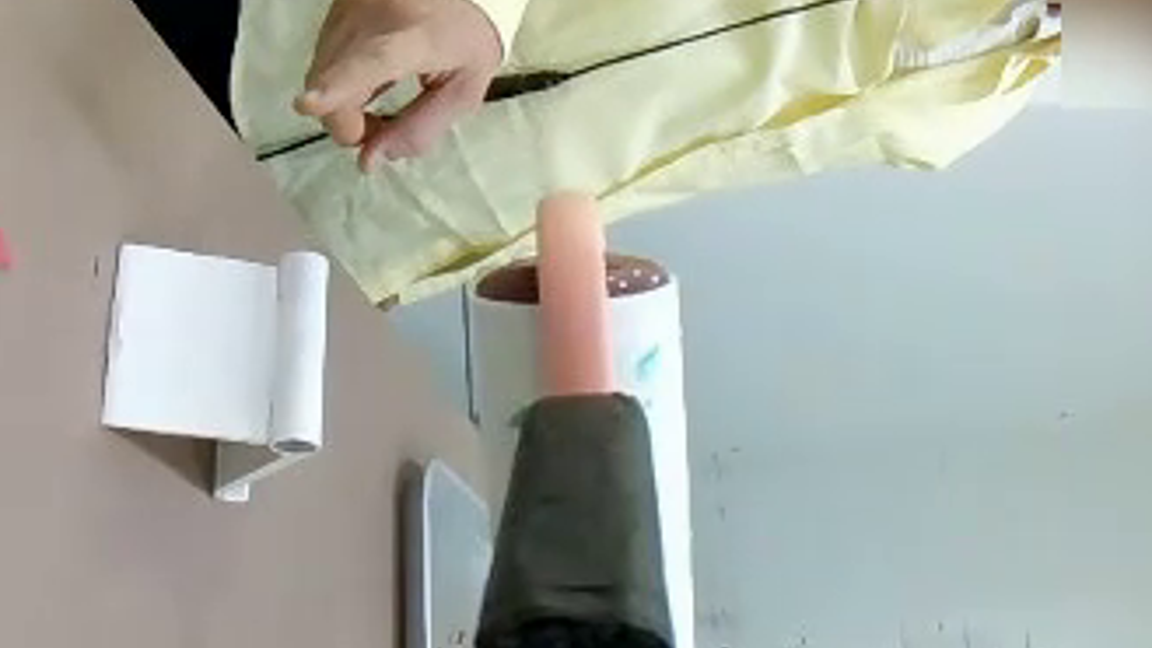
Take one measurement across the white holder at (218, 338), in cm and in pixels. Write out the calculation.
Physical span: about 11.3 cm
Edges: (108, 369), (325, 378)
Span in pixels = sqrt((325 - 108)^2 + (378 - 369)^2) = 217 px
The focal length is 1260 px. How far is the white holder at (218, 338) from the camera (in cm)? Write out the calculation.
Distance = focal length * physical span / span in pixels = 1260 * 11.3 / 217 = 65.6 cm
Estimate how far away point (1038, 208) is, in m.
3.095
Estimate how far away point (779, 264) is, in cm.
346.7
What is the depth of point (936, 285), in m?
3.461
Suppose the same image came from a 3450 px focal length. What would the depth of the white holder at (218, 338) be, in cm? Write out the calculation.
Distance = focal length * physical span / span in pixels = 3450 * 11.3 / 217 = 179.7 cm
